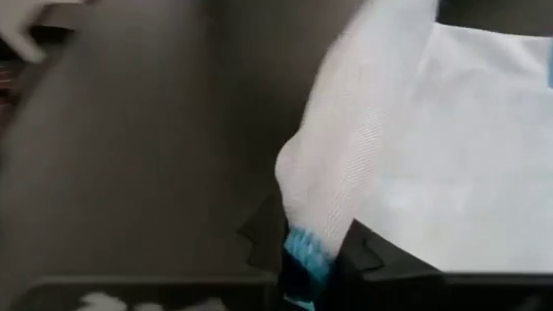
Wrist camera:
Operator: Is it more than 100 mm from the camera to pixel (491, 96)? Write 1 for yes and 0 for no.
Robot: 1
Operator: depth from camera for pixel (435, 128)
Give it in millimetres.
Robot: 183 mm
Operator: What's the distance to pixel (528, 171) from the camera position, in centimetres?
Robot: 17.1 cm
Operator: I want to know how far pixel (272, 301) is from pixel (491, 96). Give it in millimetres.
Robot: 205 mm
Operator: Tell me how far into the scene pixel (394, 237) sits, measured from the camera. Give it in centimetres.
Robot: 15.5 cm
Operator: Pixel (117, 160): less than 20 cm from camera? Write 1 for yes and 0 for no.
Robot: 1
